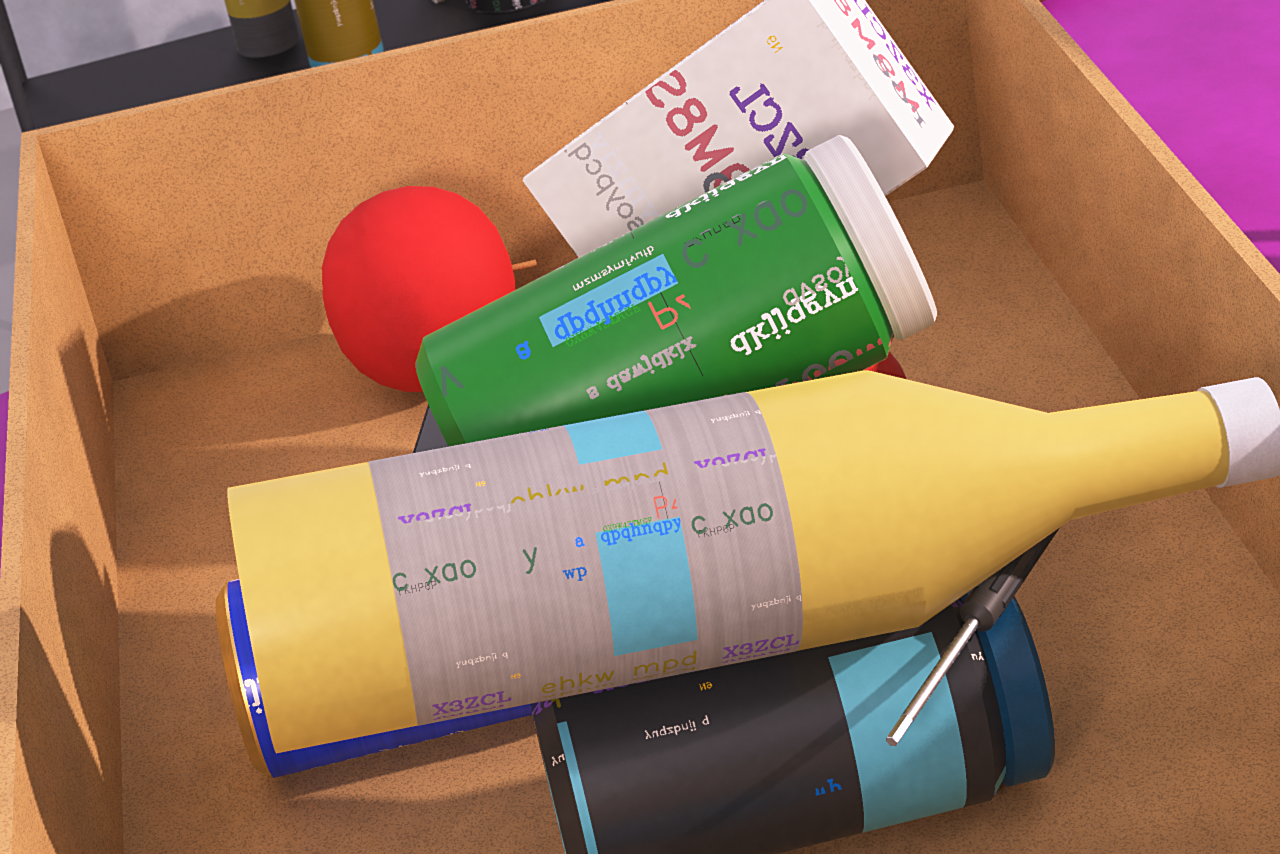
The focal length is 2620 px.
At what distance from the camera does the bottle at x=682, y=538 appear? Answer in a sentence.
The bottle at x=682, y=538 sits about 71.4 cm away.
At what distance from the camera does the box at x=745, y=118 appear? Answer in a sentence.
The box at x=745, y=118 sits about 88.3 cm away.
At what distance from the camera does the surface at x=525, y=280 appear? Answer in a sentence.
The surface at x=525, y=280 sits about 113.0 cm away.
